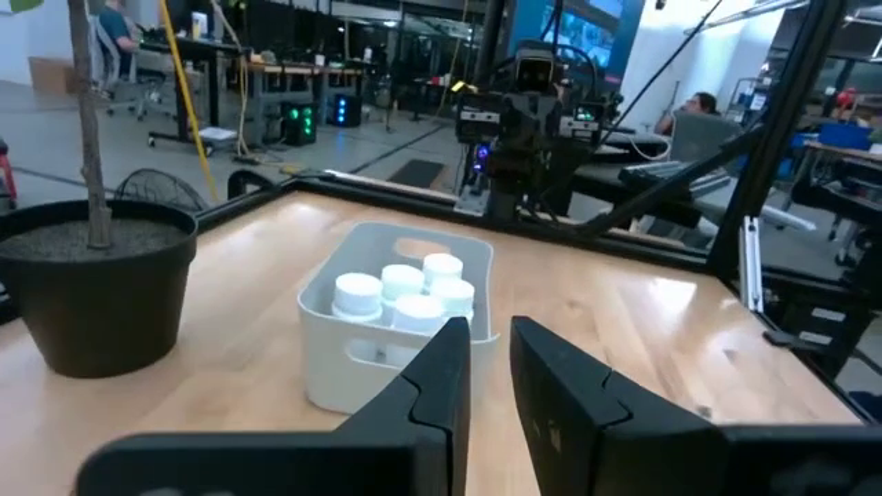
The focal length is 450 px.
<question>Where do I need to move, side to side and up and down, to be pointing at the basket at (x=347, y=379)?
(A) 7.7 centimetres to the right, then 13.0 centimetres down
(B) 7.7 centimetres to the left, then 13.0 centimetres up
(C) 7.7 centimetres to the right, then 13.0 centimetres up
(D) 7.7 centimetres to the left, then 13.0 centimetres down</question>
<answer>(D)</answer>
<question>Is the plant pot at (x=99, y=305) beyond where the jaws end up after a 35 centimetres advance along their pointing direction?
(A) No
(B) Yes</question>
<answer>(A)</answer>
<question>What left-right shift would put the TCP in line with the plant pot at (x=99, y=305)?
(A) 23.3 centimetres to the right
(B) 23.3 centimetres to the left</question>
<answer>(B)</answer>
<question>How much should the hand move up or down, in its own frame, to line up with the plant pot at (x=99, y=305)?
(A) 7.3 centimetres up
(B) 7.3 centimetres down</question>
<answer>(B)</answer>
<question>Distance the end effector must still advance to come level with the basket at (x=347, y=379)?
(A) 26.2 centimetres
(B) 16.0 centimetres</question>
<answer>(B)</answer>
